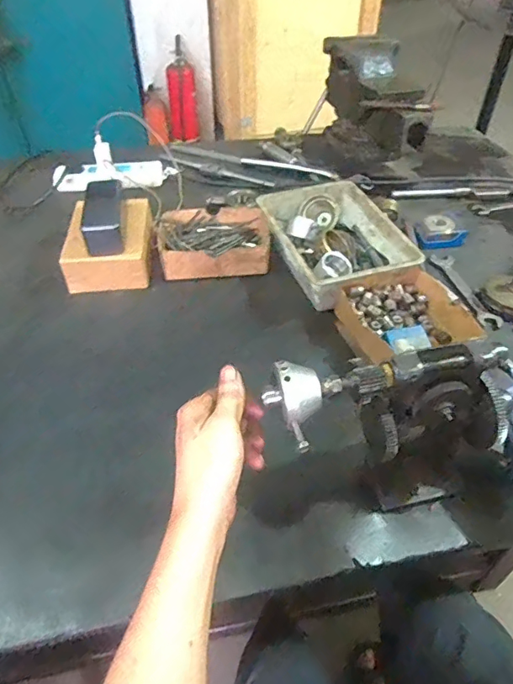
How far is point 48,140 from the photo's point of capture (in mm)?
2251

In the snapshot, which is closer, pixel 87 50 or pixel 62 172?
pixel 62 172

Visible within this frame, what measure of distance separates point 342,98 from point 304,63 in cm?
126.9

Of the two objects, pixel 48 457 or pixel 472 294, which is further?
pixel 472 294

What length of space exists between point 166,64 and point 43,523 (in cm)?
223.8

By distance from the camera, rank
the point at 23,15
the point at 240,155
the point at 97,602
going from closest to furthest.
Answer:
the point at 97,602 < the point at 240,155 < the point at 23,15

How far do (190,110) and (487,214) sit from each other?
172.2 centimetres

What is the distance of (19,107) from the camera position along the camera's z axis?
2.134 metres

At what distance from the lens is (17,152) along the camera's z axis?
2212 millimetres

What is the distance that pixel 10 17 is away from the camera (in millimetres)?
1946

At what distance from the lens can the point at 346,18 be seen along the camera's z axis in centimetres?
205.2

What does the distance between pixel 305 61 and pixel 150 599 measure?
2.358 metres

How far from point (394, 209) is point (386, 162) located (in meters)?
0.271

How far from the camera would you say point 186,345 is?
2.175 feet

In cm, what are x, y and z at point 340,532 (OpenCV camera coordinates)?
(8.1, 18.4, 46.7)

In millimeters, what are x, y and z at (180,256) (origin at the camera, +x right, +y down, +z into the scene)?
(-114, -128, 721)

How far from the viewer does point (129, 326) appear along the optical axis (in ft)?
2.294

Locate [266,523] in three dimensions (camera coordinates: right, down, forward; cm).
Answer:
(0.9, 17.3, 46.0)

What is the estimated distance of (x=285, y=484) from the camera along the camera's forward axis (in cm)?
48.3

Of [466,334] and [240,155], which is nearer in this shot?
[466,334]

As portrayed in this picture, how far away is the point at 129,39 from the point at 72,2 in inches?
9.83

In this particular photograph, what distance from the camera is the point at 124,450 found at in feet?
1.777

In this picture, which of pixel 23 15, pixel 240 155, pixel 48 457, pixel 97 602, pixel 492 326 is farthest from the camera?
pixel 23 15
